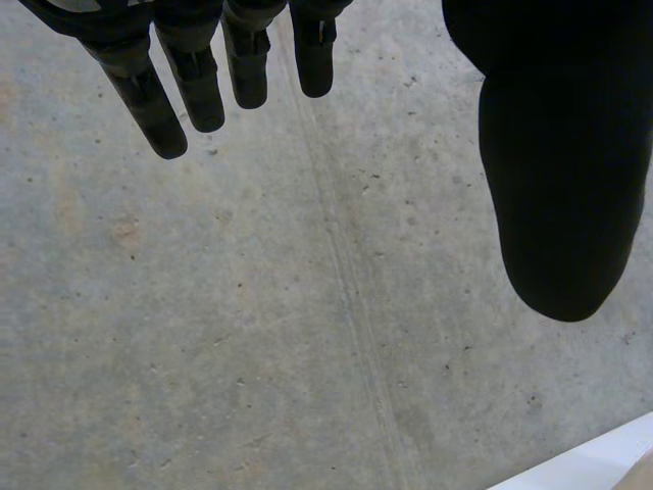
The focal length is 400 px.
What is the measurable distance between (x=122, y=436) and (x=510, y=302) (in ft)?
1.682

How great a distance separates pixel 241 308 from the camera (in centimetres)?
47.0

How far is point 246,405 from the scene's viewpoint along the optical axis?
44.7 centimetres

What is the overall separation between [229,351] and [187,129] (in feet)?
0.920

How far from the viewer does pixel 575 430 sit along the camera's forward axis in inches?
21.67

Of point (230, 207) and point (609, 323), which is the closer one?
point (230, 207)

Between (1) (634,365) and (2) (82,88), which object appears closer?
(2) (82,88)

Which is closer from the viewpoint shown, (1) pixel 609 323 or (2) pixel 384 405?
(2) pixel 384 405

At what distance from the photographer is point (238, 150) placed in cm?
51.6

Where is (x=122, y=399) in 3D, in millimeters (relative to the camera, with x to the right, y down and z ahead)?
(-215, 159, 417)

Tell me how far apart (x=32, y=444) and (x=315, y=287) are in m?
0.329

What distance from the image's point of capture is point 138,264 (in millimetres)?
451

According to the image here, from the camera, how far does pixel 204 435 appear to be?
0.430m

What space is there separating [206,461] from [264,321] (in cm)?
16.0

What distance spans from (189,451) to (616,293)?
654 mm

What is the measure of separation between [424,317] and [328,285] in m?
0.138

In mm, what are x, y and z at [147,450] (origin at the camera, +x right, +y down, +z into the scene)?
(-187, 210, 412)

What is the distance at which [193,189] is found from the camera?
0.488m

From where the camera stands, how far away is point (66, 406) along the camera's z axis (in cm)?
40.3

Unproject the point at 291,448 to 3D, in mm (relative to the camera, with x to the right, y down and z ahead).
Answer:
(-41, 226, 450)

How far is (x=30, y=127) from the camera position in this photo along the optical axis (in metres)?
0.455
